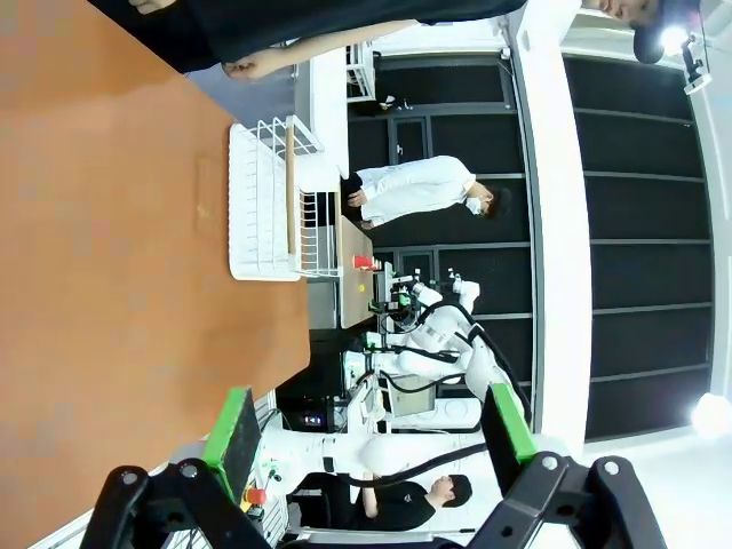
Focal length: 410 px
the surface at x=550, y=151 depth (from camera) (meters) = 4.30
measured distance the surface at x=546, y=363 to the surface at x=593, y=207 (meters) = 1.85
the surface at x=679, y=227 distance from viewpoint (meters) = 3.94
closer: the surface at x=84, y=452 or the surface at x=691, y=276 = surface at x=84, y=452
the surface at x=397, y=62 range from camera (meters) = 5.14
